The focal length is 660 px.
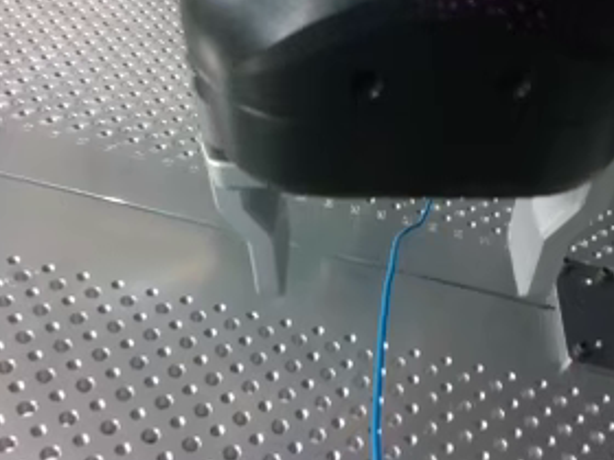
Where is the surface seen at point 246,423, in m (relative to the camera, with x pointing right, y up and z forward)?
(-0.031, -0.100, 0.343)

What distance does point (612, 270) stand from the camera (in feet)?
1.599

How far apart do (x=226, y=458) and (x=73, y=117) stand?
0.299m

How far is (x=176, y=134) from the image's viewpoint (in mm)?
518

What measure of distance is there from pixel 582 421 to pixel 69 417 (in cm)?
28.2

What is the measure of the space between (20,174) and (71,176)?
3.1 cm

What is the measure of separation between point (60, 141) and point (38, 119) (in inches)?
1.21

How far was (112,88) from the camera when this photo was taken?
549mm

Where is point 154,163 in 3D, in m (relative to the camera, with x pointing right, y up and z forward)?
(-0.108, 0.048, 0.487)

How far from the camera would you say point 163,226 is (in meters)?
0.441

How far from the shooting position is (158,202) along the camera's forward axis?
1.501 feet

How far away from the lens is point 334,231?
1.533ft

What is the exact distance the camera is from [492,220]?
1.669 feet

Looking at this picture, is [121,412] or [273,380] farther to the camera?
[273,380]

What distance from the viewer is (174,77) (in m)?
0.580

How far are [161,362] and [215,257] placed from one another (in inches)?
3.42

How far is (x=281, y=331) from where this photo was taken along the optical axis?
0.391m

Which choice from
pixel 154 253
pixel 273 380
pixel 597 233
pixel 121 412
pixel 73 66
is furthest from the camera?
pixel 73 66

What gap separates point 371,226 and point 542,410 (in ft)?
0.565

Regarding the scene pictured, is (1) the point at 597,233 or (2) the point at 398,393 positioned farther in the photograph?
(1) the point at 597,233

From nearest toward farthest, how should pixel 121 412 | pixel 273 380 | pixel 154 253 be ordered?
1. pixel 121 412
2. pixel 273 380
3. pixel 154 253

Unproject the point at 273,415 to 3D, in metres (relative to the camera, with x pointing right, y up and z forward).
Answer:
(-0.018, -0.097, 0.349)

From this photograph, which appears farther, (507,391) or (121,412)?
(507,391)
